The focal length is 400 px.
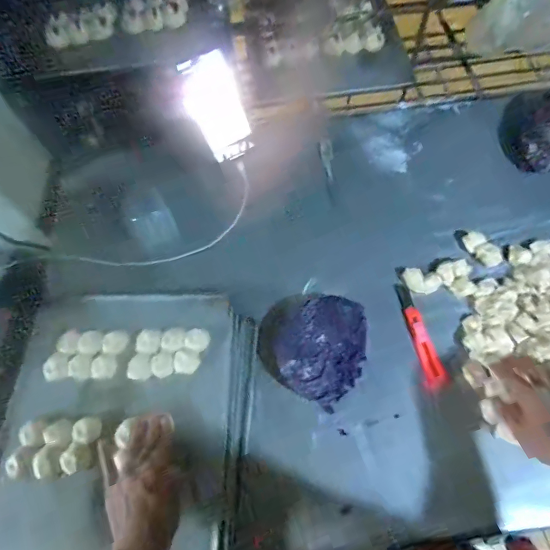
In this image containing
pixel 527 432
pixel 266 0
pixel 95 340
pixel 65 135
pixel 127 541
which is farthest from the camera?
pixel 266 0

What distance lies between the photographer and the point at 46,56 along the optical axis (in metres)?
0.71

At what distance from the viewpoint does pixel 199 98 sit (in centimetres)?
60.3

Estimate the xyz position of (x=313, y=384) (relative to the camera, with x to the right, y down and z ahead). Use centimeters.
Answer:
(5.8, 16.5, 59.6)

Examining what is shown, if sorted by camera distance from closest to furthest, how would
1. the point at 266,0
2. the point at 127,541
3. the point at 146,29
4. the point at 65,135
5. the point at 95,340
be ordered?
the point at 127,541
the point at 95,340
the point at 146,29
the point at 65,135
the point at 266,0

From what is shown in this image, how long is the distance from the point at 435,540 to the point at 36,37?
39.64 inches

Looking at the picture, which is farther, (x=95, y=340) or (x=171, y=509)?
(x=95, y=340)

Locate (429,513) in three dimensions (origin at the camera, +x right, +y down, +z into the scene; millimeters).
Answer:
(213, 330, 549)

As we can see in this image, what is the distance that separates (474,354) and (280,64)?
66.2 centimetres

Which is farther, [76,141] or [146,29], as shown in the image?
[76,141]

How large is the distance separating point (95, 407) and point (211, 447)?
0.596 feet

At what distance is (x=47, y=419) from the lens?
56.9 cm

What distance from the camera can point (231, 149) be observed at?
0.65 meters

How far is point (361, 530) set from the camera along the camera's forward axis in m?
0.55

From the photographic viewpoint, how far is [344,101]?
0.84m

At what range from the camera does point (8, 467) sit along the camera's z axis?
54.7 centimetres

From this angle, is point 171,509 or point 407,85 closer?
point 171,509

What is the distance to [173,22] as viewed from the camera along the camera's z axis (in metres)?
0.71

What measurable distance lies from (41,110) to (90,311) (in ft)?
1.34

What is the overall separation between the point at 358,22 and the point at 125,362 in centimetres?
78.2

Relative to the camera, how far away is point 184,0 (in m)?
0.71

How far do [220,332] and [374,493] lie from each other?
325 mm

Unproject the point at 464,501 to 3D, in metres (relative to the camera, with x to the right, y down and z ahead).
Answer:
(0.262, 0.314, 0.550)
